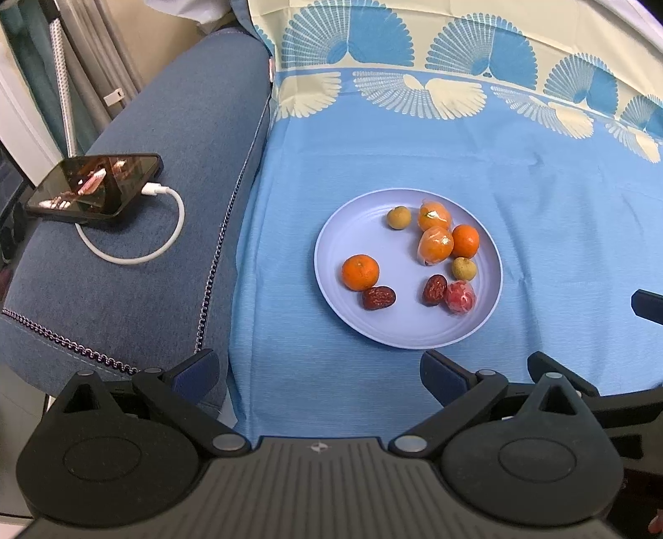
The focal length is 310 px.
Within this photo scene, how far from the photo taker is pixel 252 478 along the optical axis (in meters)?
0.047

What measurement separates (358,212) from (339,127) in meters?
0.216

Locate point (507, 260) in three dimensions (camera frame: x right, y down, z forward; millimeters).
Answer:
(205, -12, 320)

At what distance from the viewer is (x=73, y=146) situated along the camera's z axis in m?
0.436

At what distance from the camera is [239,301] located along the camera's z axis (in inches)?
11.95

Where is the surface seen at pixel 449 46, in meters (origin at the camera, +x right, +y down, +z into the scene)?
(0.243, -0.455, 0.476)

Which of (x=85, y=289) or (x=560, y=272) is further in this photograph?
(x=560, y=272)

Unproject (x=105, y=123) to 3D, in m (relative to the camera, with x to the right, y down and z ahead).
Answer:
(-0.586, -0.388, 0.582)

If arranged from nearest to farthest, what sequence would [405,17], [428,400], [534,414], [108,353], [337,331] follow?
[534,414]
[108,353]
[428,400]
[337,331]
[405,17]

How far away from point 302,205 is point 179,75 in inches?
11.08

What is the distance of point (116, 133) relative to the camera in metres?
0.265

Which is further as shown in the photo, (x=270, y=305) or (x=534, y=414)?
(x=270, y=305)

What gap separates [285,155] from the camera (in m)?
0.439

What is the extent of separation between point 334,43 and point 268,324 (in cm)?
53.3

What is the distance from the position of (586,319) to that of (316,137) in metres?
0.464

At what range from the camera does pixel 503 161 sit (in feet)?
1.348

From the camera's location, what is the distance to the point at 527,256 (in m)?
0.319

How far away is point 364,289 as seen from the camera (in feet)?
0.995

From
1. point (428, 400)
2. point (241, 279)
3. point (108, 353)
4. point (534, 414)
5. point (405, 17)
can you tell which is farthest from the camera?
point (405, 17)

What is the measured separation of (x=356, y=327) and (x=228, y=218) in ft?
0.617

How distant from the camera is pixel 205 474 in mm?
46

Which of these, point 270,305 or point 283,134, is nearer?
point 270,305

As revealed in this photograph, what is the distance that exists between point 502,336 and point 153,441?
30.7 centimetres
